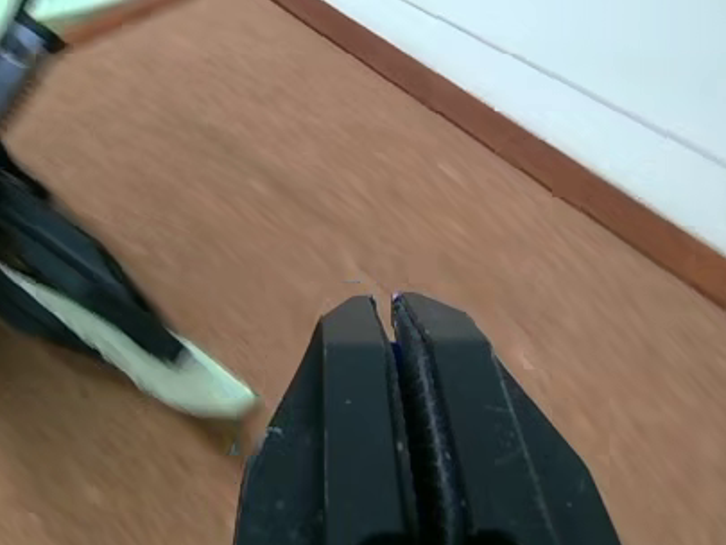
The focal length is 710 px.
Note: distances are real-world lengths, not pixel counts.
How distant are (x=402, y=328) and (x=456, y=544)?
30mm

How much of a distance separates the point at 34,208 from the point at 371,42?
18.5 cm

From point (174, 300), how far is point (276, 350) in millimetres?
42

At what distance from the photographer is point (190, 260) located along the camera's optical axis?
0.816ft

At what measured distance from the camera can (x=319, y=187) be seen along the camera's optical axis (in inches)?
10.69

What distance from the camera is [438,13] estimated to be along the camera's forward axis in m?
0.365

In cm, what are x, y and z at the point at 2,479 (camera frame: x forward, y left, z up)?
(19.9, 10.5, -6.0)

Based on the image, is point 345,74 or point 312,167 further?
point 345,74

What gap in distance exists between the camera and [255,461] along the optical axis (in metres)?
0.067

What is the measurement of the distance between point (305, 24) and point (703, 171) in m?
0.190

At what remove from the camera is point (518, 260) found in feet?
0.811

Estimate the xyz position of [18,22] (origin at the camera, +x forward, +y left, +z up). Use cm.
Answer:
(20.3, 10.3, 7.5)

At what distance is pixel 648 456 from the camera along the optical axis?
203mm

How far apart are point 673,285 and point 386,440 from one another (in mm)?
200

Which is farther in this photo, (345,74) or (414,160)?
(345,74)

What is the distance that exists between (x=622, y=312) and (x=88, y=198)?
0.199m

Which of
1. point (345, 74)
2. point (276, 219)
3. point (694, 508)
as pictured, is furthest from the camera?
point (345, 74)

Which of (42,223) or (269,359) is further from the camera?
(269,359)

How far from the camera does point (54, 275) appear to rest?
192 millimetres

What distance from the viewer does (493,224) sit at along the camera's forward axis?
0.845ft

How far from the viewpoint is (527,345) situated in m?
0.226

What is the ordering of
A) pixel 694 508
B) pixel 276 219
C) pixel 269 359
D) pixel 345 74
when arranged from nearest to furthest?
pixel 694 508, pixel 269 359, pixel 276 219, pixel 345 74

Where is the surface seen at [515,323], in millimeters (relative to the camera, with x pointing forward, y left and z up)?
(231, -49, -16)
